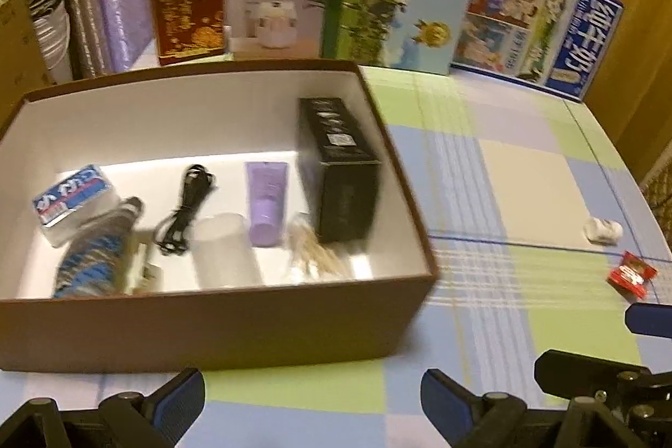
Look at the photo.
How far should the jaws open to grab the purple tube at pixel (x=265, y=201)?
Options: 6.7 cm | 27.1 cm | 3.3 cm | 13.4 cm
3.3 cm
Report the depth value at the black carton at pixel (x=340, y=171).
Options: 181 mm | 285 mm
285 mm
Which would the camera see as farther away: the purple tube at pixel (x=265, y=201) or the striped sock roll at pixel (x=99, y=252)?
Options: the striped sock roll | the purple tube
the purple tube
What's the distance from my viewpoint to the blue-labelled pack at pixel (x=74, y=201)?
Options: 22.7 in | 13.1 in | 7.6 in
13.1 in
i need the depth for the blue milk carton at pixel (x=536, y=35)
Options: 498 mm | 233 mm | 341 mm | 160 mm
498 mm
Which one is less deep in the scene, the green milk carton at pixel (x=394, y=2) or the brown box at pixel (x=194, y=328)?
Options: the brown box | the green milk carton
the brown box
